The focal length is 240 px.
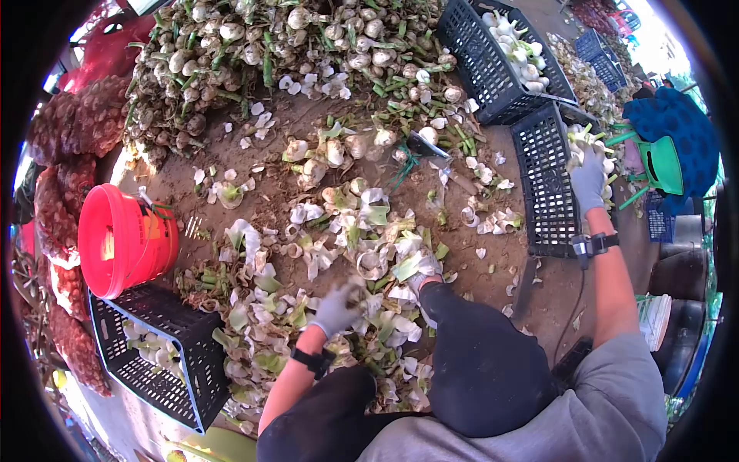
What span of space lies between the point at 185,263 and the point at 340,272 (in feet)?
1.416

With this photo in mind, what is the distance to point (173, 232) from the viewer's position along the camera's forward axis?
45.2 centimetres

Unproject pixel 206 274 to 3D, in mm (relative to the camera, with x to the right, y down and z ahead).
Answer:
(-405, 85, 470)

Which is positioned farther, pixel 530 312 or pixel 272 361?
pixel 530 312

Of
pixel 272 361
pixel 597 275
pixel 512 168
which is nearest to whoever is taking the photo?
pixel 597 275

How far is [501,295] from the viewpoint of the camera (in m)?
0.608

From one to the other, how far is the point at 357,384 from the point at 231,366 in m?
0.308

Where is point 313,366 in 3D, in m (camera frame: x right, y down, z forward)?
(-0.108, 0.232, 0.378)

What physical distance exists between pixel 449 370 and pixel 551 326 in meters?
0.720

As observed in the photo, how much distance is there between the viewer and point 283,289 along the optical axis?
532 mm

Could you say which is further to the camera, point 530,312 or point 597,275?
point 530,312

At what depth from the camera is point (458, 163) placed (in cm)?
58.7

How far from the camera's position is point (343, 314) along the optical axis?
427 mm

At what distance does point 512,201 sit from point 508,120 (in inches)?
9.78

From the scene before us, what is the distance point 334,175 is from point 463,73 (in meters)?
0.504

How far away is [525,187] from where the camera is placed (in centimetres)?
59.0

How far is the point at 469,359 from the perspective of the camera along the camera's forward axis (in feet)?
0.595

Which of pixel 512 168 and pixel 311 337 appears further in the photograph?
pixel 512 168

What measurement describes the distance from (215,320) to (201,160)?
1.338 feet

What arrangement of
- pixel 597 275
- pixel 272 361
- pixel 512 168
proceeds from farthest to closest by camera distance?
pixel 512 168 > pixel 272 361 > pixel 597 275

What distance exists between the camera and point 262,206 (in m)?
0.520

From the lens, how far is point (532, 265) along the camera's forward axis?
591 millimetres

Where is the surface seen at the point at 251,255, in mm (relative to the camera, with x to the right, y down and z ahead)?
(-278, 36, 491)
